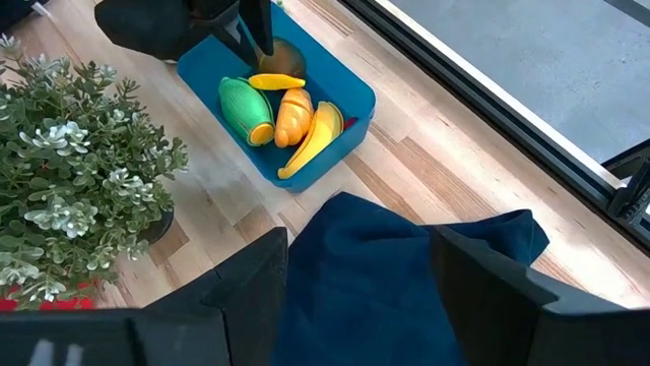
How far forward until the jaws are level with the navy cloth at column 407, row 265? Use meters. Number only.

0.15

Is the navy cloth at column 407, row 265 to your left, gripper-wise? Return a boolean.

False

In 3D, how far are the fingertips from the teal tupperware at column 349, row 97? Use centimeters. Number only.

26

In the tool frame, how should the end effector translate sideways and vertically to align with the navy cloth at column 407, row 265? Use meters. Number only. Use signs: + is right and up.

(0.06, -0.12)

